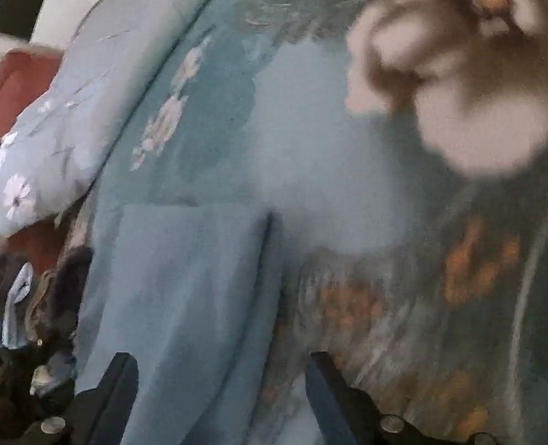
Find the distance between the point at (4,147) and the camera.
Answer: It's roughly 81 centimetres from the lens.
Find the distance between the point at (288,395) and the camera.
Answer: It's roughly 12 centimetres from the lens.
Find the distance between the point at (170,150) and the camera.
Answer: It's roughly 34 centimetres from the lens.
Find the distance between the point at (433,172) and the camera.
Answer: It's roughly 11 centimetres from the lens.
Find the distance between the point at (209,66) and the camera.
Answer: It's roughly 33 centimetres from the lens.
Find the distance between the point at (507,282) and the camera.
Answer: It's roughly 8 centimetres from the lens.
